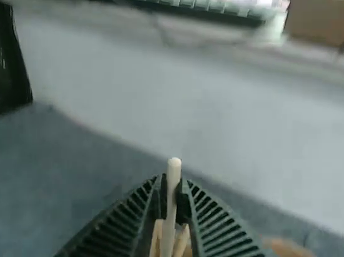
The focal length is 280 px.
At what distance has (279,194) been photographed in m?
0.435

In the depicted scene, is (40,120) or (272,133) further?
(40,120)

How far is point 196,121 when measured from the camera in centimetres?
45.5

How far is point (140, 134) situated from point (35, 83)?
288 millimetres

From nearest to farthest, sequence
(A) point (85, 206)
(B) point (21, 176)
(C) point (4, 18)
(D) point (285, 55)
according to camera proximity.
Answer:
1. (D) point (285, 55)
2. (A) point (85, 206)
3. (B) point (21, 176)
4. (C) point (4, 18)

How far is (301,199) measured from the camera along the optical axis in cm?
41.7

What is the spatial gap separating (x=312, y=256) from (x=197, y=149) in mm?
229

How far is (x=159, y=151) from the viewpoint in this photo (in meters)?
0.530

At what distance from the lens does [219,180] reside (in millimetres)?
485

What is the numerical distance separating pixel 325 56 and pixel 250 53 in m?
0.081

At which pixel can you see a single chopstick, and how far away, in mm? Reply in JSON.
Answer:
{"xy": [174, 167], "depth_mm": 127}

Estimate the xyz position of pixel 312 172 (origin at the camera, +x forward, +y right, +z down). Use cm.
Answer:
(38.7, 19.8, 6.2)

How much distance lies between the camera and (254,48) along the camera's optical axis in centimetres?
32.1

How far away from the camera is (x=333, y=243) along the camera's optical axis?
0.391 metres

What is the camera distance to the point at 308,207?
1.367ft

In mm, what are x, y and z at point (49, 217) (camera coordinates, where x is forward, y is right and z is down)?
(415, -174, 128)

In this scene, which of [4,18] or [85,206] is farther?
[4,18]

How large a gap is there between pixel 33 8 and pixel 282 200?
55.1 centimetres
